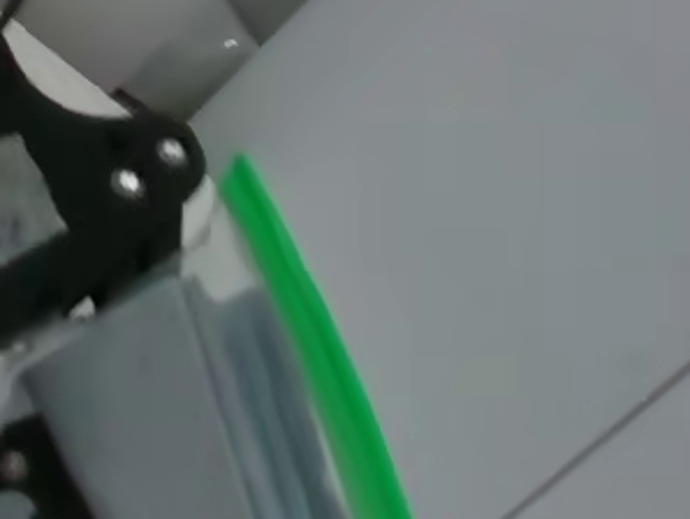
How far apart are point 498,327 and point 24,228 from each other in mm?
425

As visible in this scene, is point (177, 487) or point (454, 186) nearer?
point (177, 487)

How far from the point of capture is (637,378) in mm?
557

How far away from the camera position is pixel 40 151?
0.211 meters

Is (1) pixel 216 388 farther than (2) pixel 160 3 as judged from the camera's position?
No

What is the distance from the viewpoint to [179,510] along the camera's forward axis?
0.681 feet

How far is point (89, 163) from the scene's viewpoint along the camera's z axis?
0.213m

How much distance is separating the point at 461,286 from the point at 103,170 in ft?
1.451

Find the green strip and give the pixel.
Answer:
(362, 469)

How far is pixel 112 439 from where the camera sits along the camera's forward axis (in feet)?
0.685

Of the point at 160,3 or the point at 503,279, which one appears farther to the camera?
the point at 160,3

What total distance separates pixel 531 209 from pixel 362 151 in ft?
0.453

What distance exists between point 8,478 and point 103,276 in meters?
0.034

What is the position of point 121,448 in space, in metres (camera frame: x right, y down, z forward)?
(-0.033, 0.028, 0.209)

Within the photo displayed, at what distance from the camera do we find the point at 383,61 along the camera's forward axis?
0.790 m

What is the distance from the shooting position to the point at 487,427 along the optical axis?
0.590 m

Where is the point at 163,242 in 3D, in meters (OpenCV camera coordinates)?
(-0.028, -0.003, 0.216)

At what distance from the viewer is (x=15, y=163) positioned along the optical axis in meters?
0.210
